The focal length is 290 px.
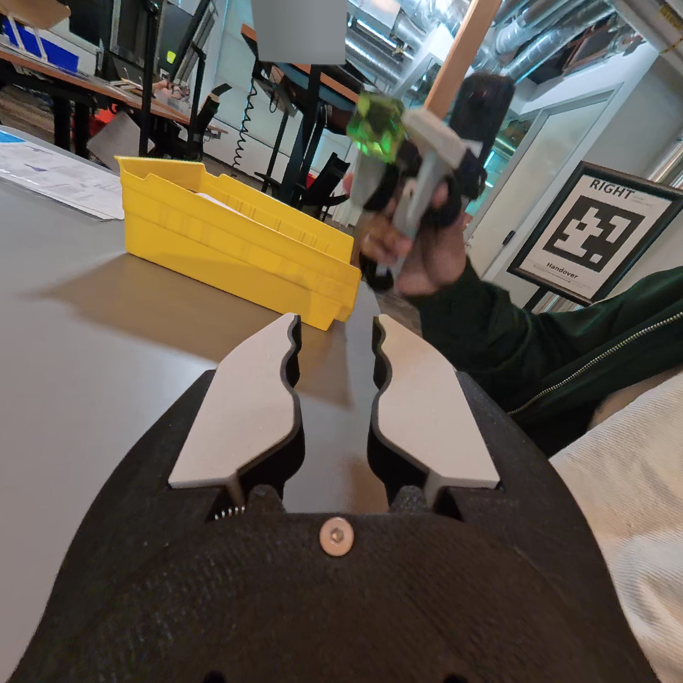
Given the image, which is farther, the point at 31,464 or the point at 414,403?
the point at 31,464

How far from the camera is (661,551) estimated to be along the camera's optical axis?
7.84 inches

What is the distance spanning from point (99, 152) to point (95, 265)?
3.281 m

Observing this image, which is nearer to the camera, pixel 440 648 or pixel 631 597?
pixel 440 648

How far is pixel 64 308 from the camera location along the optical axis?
0.236 meters

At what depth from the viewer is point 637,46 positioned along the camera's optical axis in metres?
2.222

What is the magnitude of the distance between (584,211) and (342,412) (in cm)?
89.6

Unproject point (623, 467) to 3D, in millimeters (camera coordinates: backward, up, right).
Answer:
(-239, -105, 235)

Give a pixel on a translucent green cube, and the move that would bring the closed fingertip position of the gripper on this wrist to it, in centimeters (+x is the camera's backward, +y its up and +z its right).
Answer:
[375, 127], offset (-2.5, 11.7, 2.1)

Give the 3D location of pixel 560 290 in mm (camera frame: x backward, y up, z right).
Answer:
(-810, 144, 618)

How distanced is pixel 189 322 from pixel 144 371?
0.272ft

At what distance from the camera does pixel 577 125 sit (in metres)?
2.651

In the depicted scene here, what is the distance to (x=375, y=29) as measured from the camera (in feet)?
12.978

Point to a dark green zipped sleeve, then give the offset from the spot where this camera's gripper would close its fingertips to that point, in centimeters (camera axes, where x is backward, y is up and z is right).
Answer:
[536, 354], offset (-22.8, -2.7, 25.5)

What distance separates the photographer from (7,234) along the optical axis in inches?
11.04

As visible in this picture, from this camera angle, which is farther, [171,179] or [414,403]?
[171,179]

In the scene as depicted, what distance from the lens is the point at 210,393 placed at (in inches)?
3.35

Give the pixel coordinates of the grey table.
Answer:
[74, 333]

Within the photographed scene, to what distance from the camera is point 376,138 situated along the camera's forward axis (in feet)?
0.563

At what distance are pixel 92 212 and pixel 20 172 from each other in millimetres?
121

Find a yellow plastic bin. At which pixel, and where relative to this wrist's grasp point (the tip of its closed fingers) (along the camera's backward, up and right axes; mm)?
[236, 244], offset (-189, 103, -120)
